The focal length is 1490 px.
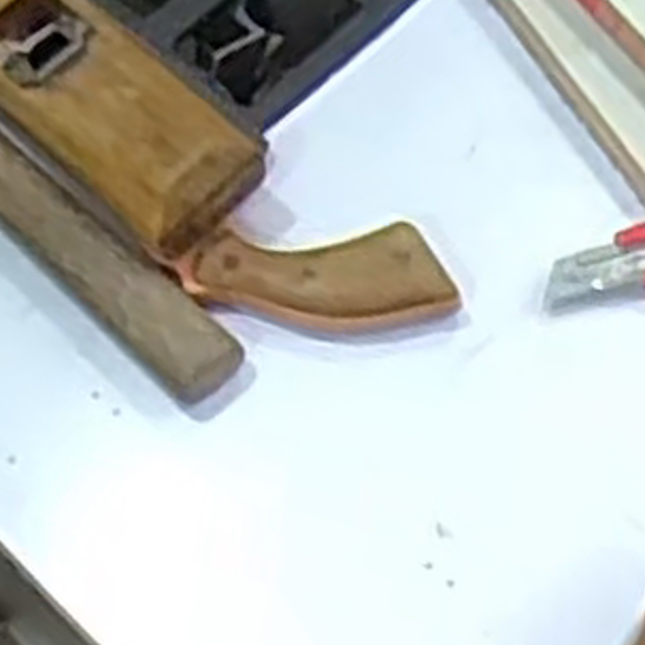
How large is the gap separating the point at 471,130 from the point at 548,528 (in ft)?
0.580

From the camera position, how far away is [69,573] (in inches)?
22.53

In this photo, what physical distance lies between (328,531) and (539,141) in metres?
0.189

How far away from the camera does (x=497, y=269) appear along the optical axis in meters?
0.611

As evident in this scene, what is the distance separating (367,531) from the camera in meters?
0.573

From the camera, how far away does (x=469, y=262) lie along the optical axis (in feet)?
2.013

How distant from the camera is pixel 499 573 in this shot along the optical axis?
22.03 inches

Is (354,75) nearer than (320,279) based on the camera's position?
No

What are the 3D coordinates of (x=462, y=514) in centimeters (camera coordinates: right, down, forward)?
(5.5, 7.4, 57.3)

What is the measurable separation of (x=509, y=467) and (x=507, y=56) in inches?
7.27

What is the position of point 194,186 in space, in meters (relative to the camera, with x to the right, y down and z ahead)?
(-0.049, -0.053, 0.591)

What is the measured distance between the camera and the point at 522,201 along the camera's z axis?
24.52 inches

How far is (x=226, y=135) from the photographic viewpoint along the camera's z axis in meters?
0.599

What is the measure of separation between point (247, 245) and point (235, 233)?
0.045 feet

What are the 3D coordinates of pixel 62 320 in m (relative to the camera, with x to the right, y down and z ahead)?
(-0.106, 0.000, 0.618)

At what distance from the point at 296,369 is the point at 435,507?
0.081 m

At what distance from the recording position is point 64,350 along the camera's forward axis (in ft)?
2.009

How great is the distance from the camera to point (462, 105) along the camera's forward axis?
645 millimetres

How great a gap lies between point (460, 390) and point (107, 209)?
0.519 ft

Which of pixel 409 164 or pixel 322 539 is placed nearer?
pixel 322 539
